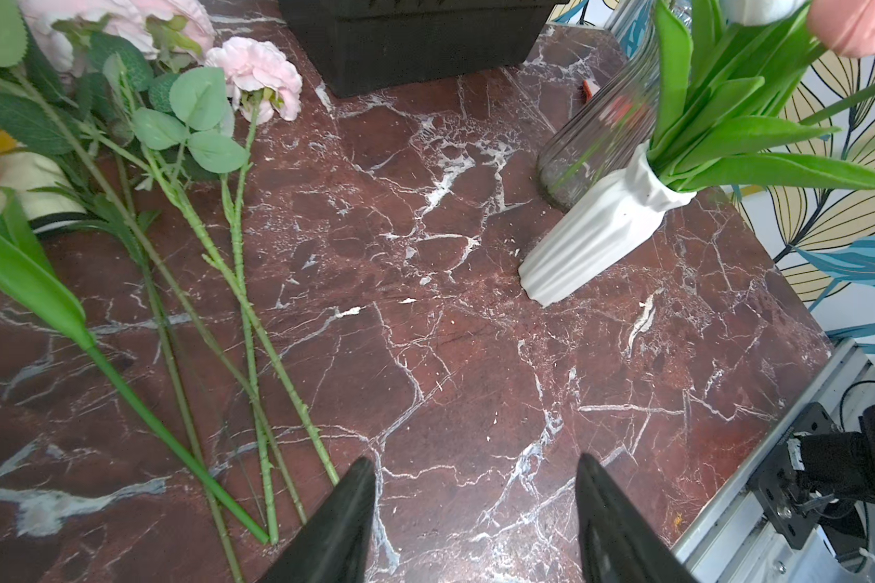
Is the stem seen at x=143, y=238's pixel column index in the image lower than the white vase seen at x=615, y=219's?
yes
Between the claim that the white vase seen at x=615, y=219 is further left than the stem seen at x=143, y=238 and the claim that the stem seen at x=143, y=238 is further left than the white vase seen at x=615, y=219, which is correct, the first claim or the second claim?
the second claim
